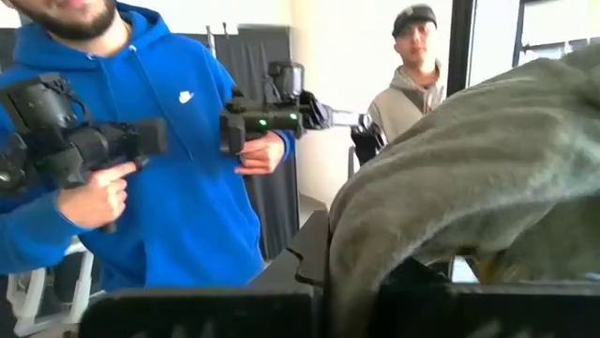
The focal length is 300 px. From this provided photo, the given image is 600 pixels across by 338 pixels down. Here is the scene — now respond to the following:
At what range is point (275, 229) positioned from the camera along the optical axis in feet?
8.061

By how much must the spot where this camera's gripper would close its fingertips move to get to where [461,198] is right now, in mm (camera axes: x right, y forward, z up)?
(28, -35, 11)

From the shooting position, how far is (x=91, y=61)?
0.569 metres

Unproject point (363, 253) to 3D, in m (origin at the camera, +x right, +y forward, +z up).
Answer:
(0.013, 0.069, -0.019)

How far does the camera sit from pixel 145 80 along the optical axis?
0.606m

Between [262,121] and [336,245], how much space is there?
50.0cm

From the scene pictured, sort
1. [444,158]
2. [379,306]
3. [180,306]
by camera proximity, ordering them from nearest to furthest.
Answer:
[180,306]
[379,306]
[444,158]

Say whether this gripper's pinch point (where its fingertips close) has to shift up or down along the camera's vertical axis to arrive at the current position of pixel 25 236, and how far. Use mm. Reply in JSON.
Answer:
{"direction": "down", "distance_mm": 81}

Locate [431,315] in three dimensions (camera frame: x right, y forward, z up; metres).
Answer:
(0.017, 0.040, -0.019)

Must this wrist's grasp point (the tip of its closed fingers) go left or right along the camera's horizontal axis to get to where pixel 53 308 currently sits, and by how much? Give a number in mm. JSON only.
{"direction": "left", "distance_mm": 1119}

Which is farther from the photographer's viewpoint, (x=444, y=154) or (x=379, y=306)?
(x=444, y=154)

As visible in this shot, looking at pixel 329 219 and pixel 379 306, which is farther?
pixel 329 219

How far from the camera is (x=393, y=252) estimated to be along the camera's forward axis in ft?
0.217

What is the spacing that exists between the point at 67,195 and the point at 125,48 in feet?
1.056

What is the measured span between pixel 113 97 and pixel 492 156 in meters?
0.671

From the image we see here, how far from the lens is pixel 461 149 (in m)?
0.083

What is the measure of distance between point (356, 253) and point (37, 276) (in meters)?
1.737

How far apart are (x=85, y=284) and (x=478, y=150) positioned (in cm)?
166.3

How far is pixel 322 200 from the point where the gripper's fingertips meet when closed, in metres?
3.352

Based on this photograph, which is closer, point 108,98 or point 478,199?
point 478,199

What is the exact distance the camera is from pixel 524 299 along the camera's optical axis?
3.5cm

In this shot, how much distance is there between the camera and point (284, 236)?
2.486 m

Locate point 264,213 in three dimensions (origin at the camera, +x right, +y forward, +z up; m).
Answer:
(-0.324, 2.412, -0.349)

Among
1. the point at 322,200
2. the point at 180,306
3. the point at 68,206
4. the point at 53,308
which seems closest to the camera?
the point at 180,306

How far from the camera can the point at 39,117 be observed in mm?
379

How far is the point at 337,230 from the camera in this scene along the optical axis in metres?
0.079
